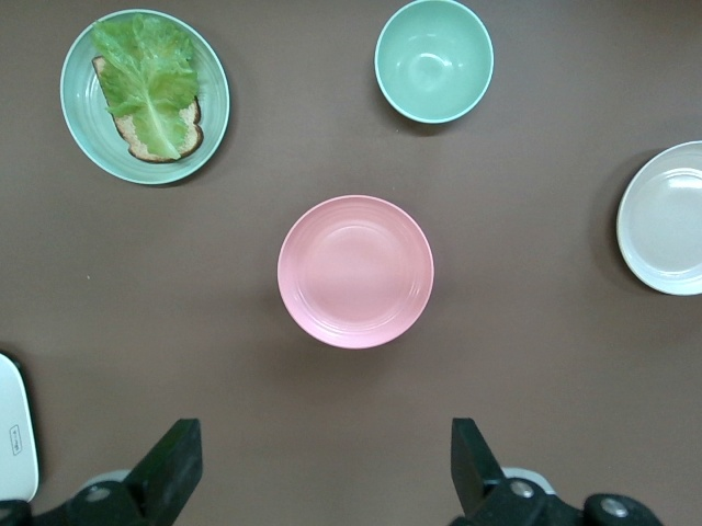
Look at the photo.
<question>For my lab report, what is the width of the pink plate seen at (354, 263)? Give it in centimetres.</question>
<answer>approx. 19.7 centimetres</answer>
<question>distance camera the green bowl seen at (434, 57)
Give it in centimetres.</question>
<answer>approx. 50.9 centimetres</answer>
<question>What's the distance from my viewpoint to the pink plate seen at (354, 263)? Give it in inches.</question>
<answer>approx. 22.1 inches</answer>
